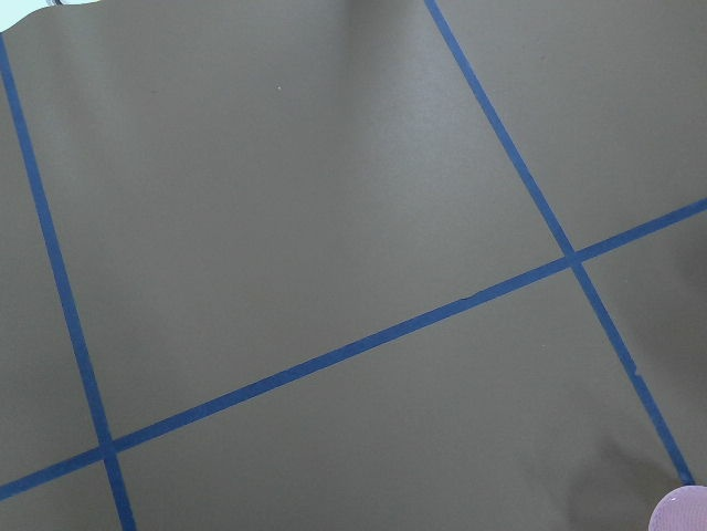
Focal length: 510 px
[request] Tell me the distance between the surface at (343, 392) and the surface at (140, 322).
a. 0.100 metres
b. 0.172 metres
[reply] b
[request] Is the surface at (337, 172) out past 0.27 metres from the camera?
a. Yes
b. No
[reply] a
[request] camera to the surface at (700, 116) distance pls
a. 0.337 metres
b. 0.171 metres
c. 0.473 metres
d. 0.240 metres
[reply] c
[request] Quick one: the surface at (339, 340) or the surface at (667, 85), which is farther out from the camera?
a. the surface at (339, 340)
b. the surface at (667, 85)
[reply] b
